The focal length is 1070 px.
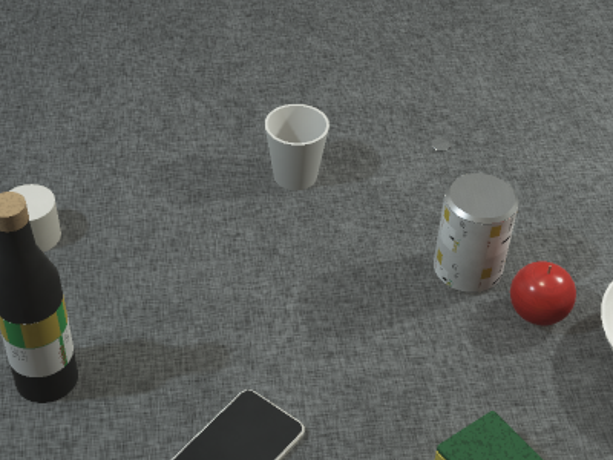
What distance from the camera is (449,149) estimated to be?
50.76 inches

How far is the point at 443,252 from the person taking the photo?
1.104 meters

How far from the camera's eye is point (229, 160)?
4.144 feet

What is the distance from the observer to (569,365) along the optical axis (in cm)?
106.0

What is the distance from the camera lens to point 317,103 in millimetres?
1345

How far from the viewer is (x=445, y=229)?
1086 millimetres

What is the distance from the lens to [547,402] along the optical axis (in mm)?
1028

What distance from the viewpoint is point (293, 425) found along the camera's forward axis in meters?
0.990

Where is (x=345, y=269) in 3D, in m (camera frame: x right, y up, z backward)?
(0.042, -0.042, -1.144)

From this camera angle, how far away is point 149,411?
1.006 metres

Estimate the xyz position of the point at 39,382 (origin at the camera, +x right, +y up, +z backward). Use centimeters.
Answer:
(-24.7, -14.1, -98.6)

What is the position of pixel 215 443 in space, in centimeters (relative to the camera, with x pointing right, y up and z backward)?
(-8.3, -19.5, -97.3)
